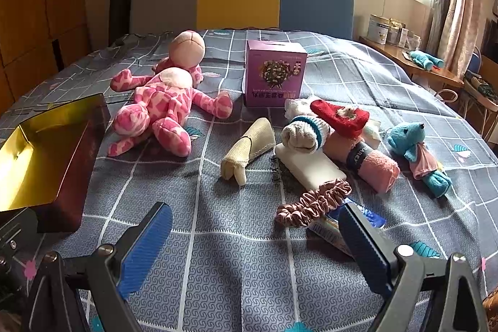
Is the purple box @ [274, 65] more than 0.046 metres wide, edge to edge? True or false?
true
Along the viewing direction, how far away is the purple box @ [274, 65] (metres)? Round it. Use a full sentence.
From the viewpoint of this photo, the purple box @ [274, 65] is 0.37 metres away.
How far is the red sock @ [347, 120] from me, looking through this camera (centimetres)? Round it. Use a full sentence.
The red sock @ [347, 120] has a depth from the camera of 29 centimetres.
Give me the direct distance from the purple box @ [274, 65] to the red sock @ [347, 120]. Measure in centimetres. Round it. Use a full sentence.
A straight line from the purple box @ [274, 65] to the red sock @ [347, 120] would be 16 centimetres long.
